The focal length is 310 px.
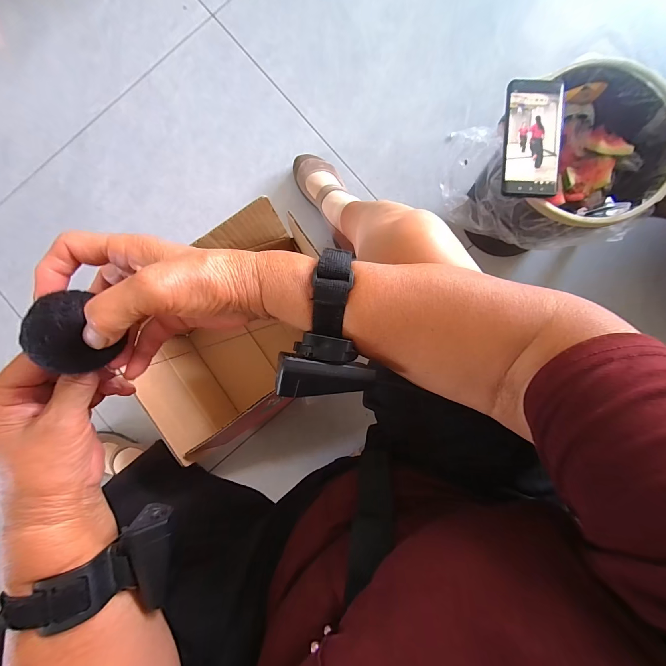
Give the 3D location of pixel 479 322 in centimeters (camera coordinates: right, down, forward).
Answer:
(9.4, -0.7, 19.8)

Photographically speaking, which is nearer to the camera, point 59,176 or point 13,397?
point 13,397

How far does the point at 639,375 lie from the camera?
157 millimetres

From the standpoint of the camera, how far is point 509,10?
0.687 metres

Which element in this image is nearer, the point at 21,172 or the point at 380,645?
the point at 380,645

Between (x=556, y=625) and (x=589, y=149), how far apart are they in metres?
0.621

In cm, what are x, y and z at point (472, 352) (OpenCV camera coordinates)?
(9.2, 1.3, 20.4)

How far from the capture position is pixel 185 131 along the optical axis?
28.48 inches

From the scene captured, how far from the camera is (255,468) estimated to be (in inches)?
27.68

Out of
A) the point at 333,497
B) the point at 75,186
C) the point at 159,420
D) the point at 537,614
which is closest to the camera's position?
the point at 537,614

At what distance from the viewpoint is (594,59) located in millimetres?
438

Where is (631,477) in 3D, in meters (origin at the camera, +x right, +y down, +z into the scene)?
(0.129, 0.062, 0.134)

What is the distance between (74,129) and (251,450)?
86.7cm

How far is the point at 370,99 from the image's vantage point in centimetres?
71.4

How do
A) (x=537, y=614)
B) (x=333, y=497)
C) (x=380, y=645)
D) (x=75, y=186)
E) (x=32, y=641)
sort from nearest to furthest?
(x=537, y=614) → (x=380, y=645) → (x=32, y=641) → (x=333, y=497) → (x=75, y=186)

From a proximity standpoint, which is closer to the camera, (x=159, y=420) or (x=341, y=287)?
(x=341, y=287)

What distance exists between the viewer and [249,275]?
0.207 meters

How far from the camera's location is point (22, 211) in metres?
0.723

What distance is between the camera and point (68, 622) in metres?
0.209

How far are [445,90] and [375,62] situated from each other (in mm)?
175

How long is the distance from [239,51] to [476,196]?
0.640 metres

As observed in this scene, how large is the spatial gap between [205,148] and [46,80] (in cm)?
43.0

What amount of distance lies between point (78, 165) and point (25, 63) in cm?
29.8
